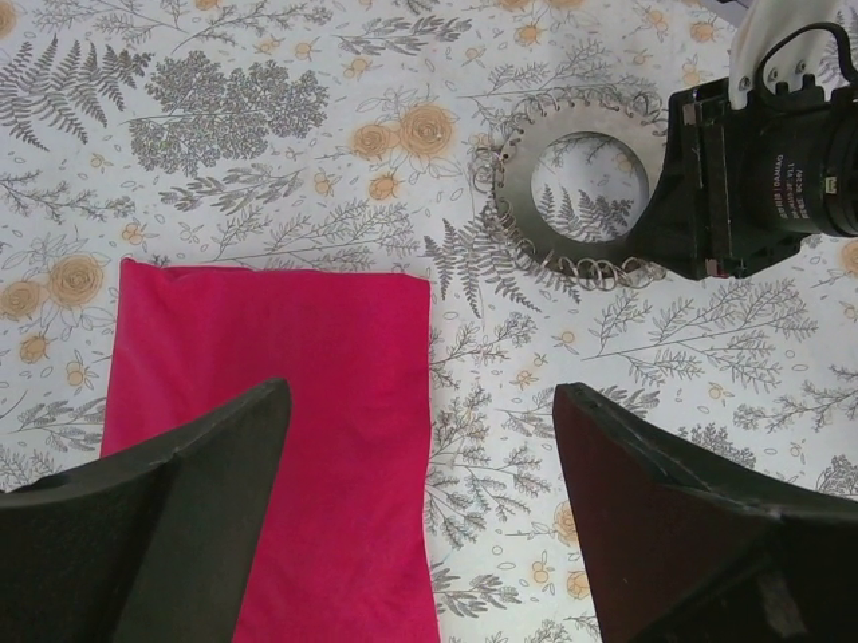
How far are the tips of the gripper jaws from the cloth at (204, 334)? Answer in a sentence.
The separation between the fingertips and the cloth at (204, 334) measures 24.9 centimeters.
